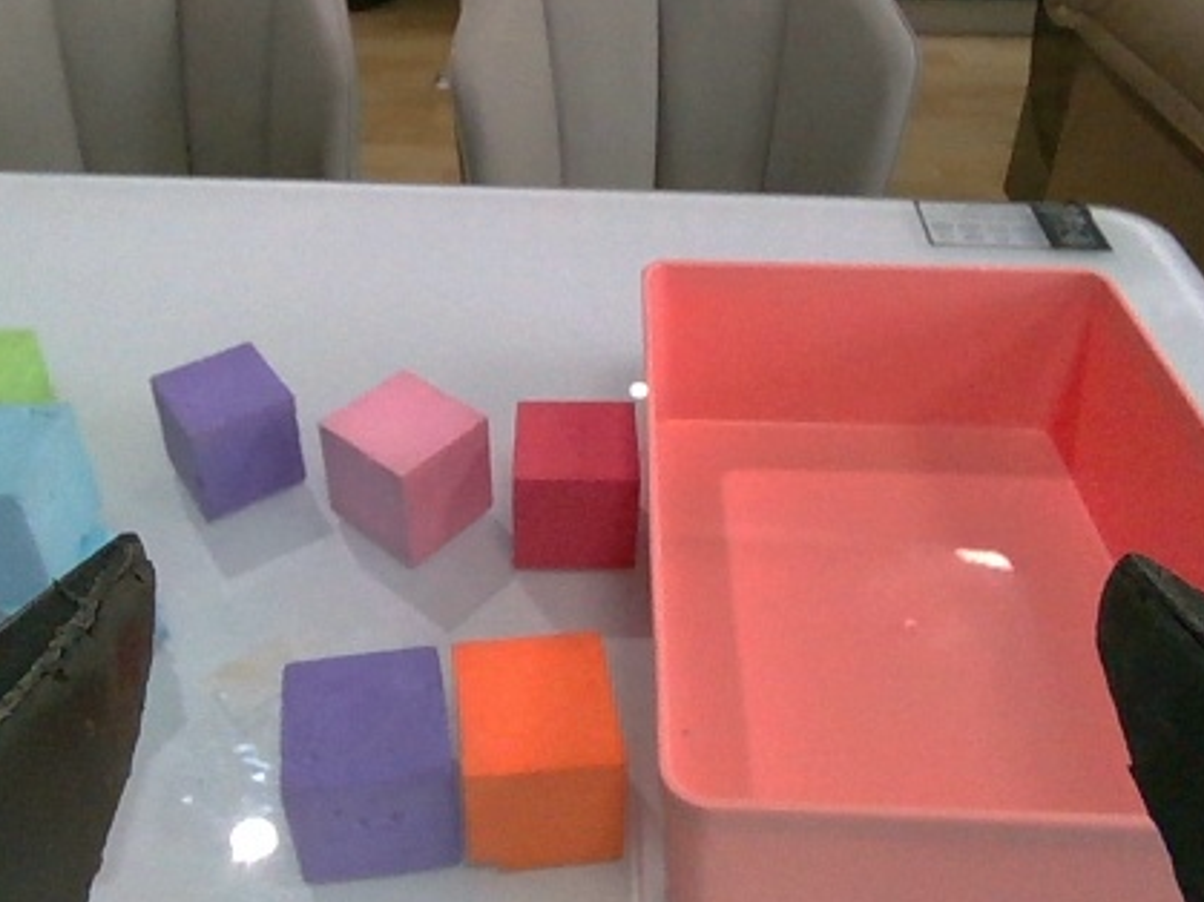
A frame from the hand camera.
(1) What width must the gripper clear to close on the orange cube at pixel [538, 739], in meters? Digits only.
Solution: 0.058
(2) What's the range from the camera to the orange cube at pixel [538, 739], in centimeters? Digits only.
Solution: 41.0
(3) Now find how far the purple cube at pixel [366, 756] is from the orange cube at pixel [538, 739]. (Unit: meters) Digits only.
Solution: 0.062
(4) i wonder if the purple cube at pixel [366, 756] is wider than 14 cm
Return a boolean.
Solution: false
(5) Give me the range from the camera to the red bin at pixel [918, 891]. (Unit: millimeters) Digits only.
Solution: 370
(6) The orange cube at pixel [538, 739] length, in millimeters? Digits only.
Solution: 84
